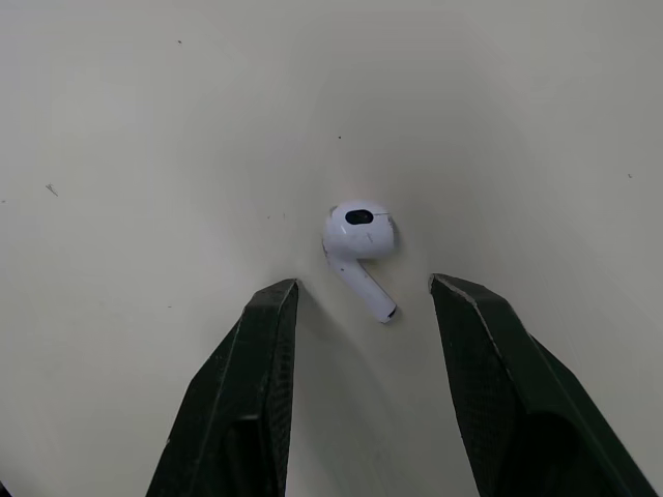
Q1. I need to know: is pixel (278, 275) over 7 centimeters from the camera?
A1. yes

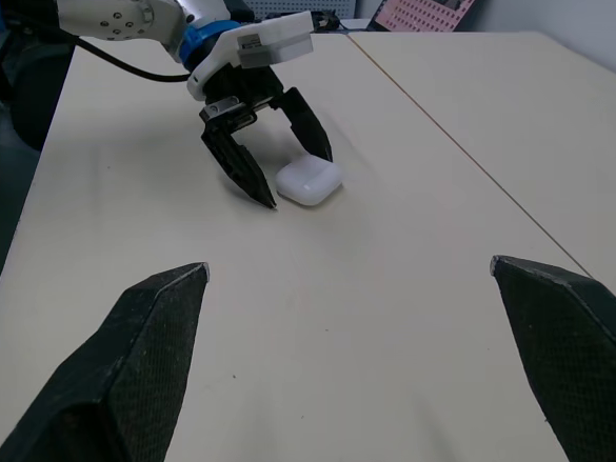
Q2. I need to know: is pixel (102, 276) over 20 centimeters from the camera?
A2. yes

